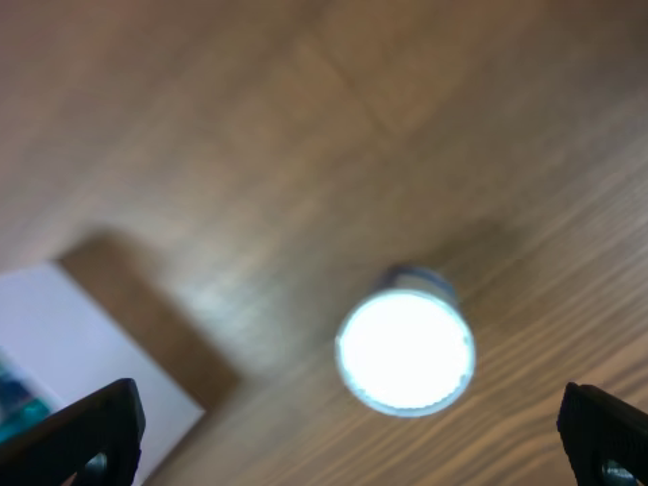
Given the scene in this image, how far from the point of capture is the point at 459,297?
0.323m

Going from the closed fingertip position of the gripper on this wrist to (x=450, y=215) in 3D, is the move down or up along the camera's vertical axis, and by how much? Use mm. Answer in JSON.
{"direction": "up", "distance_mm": 55}

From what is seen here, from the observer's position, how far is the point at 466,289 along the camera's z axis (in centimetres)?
32.1

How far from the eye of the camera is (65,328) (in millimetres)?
357

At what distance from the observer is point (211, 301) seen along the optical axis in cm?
37.0

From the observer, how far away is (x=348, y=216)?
0.332 m

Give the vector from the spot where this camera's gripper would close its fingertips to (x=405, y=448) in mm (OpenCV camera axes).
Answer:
(60, 135, 261)

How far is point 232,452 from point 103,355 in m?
0.138

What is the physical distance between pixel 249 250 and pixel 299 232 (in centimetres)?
4.4

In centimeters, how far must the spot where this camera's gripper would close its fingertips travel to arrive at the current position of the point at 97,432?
5.0

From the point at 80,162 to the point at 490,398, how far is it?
1.249ft

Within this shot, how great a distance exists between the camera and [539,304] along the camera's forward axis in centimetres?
31.1

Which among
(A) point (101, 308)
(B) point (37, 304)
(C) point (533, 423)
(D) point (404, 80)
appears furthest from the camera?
(A) point (101, 308)

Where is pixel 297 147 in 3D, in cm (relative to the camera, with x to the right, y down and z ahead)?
(-1.9, -7.1, 33.1)

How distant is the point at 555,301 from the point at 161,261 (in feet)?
1.023

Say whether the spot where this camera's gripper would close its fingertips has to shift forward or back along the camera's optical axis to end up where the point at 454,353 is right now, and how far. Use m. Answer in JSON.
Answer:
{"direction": "forward", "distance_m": 0.152}

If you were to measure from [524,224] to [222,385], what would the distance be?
0.279m

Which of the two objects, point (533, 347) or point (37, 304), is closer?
point (533, 347)

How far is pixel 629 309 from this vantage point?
0.975 ft

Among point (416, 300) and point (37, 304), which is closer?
point (416, 300)

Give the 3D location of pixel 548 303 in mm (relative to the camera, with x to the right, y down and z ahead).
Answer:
(166, 44, 310)

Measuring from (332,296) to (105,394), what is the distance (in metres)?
0.265

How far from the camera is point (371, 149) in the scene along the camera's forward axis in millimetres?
319

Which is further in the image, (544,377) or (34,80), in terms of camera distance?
(34,80)

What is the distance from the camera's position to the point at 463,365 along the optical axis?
0.807 ft

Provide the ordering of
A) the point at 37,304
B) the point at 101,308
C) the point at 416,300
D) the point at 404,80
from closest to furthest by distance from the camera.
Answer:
1. the point at 416,300
2. the point at 404,80
3. the point at 37,304
4. the point at 101,308

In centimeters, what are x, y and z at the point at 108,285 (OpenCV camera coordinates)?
(-18.2, 3.6, 38.9)
